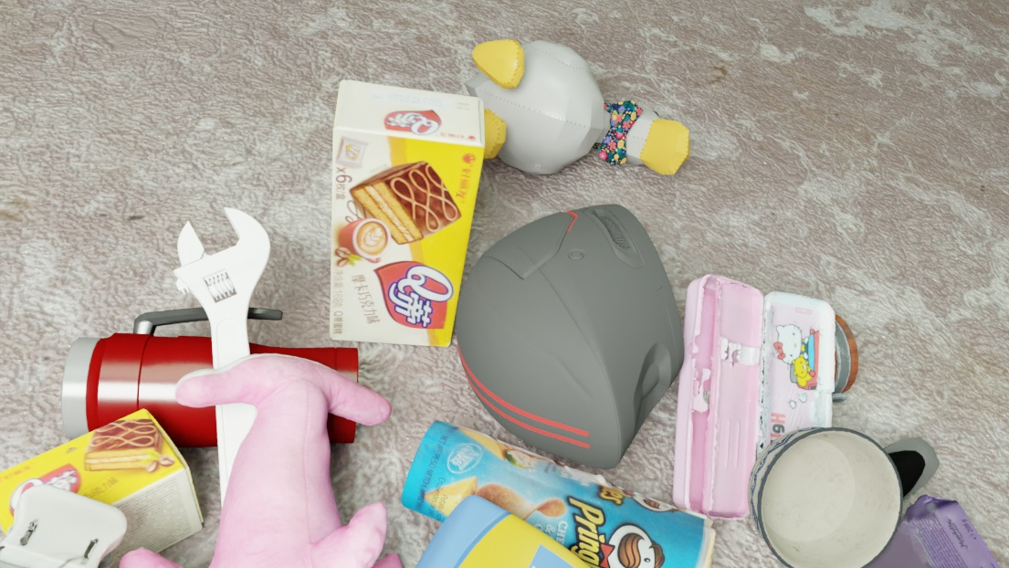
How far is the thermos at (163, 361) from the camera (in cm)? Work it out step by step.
Edge pixels: (63, 378), (357, 378)
Real size parallel to the image plane ≈ 22.4 cm
Apparent size = 357 - 63 = 294 px
Focal length ≈ 840 px
Distance from the camera = focal length * real size / apparent size = 840 * 22.4 / 294 = 64.0 cm
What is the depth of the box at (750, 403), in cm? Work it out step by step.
Edge pixels: (747, 284), (729, 519)
Real size parallel to the image plane ≈ 20.1 cm
Apparent size = sqrt((747 - 729)^2 + (519 - 284)^2) = 236 px
Distance from the camera = focal length * real size / apparent size = 840 * 20.1 / 236 = 71.5 cm
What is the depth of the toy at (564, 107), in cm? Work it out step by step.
Edge pixels: (486, 128), (689, 131)
Real size parallel to the image plane ≈ 22.8 cm
Apparent size = sqrt((689 - 486)^2 + (131 - 128)^2) = 203 px
Distance from the camera = focal length * real size / apparent size = 840 * 22.8 / 203 = 94.3 cm
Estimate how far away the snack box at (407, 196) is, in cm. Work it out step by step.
Edge pixels: (413, 89), (396, 345)
Real size parallel to the image plane ≈ 21.1 cm
Apparent size = sqrt((413 - 396)^2 + (345 - 89)^2) = 257 px
Distance from the camera = focal length * real size / apparent size = 840 * 21.1 / 257 = 69.0 cm
